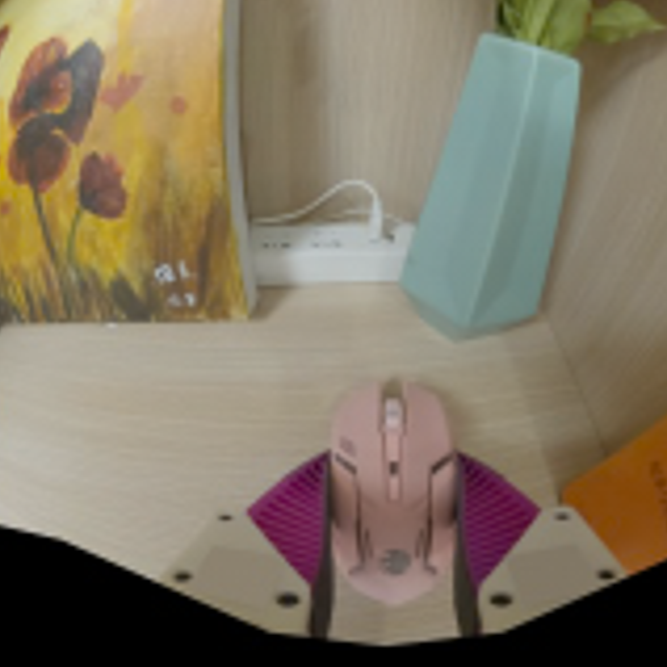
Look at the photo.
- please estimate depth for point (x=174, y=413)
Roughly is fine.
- approx. 9 inches
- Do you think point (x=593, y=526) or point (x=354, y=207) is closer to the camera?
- point (x=593, y=526)
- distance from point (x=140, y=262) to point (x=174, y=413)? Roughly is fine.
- approx. 4 inches
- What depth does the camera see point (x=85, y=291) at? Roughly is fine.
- approx. 10 inches
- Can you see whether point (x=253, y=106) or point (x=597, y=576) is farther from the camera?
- point (x=253, y=106)
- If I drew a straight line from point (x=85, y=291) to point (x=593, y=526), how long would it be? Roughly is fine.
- approx. 15 inches
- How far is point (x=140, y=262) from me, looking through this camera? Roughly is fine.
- approx. 9 inches
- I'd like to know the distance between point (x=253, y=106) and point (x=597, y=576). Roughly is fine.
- approx. 13 inches
